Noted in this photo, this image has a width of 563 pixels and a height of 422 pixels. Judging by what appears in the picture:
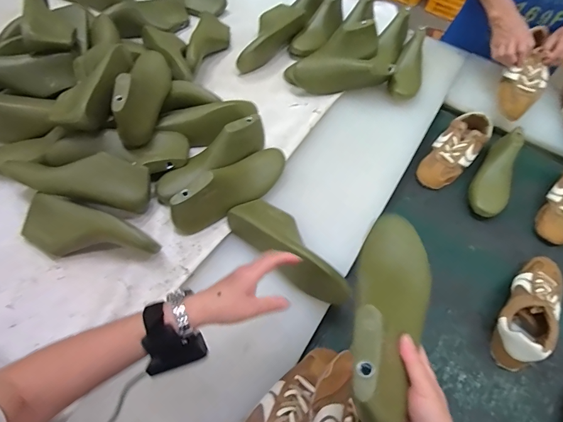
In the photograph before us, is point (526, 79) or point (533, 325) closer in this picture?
point (533, 325)

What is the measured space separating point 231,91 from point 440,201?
0.581 meters

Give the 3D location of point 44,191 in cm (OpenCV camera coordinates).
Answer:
(-43.3, -3.6, 64.0)

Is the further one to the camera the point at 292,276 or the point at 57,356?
the point at 292,276

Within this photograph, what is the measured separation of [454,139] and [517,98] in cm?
22.5

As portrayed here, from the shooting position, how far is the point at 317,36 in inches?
41.36

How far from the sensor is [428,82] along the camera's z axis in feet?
3.247

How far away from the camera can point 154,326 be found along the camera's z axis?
0.381 metres

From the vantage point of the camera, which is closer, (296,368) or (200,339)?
(200,339)

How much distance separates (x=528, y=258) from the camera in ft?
2.492

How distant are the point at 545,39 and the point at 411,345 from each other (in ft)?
3.197

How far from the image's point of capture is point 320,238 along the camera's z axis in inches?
29.70

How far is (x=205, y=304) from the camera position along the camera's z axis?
0.402 metres

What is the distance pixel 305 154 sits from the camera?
0.794 meters

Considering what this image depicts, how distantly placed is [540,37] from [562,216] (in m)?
0.491

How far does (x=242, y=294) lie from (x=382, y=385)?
17.6 centimetres

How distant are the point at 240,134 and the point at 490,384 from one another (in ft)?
2.166

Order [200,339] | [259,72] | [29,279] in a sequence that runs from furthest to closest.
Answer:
[259,72] → [29,279] → [200,339]

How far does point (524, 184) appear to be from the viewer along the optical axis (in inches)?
34.03

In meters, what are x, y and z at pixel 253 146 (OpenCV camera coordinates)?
(-0.060, -0.140, 0.754)

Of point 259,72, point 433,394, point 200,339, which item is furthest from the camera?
point 259,72

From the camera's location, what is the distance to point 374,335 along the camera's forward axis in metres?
0.348

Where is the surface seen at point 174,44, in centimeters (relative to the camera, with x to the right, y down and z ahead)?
(-27.5, -42.7, 90.2)
